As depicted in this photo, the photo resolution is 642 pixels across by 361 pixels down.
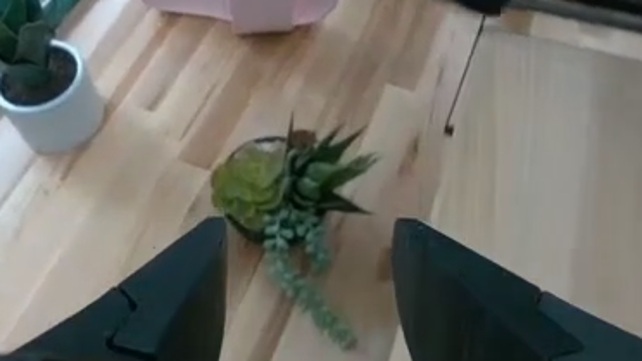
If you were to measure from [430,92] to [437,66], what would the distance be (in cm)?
4.0

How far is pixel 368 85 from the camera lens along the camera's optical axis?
633mm

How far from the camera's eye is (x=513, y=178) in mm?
406

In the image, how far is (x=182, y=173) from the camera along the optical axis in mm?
569

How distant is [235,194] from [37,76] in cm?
23.6

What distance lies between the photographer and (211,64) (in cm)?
64.3

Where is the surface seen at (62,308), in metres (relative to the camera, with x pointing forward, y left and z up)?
(0.494, 0.235, -0.116)

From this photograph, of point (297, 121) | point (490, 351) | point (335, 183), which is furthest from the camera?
point (297, 121)

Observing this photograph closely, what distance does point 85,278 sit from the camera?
0.509m

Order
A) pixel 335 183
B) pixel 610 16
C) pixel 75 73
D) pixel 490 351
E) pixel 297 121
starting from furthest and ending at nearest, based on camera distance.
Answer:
pixel 610 16 → pixel 297 121 → pixel 75 73 → pixel 335 183 → pixel 490 351

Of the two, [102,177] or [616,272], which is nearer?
[616,272]

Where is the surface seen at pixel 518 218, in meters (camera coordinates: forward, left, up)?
(0.391, -0.132, -0.025)

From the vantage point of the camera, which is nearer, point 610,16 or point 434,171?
point 434,171

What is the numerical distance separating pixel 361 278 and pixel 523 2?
416 mm

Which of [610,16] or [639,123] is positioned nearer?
[639,123]

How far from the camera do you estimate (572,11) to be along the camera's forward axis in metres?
0.697

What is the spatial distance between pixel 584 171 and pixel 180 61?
1.452ft

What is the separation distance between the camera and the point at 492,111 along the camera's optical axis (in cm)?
43.5

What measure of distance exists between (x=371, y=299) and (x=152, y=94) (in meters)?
0.330

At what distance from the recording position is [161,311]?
2.70 inches

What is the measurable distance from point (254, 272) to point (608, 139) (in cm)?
30.9

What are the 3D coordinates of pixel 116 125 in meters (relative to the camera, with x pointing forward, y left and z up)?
(0.596, 0.226, 0.061)

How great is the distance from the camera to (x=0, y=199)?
54.5cm
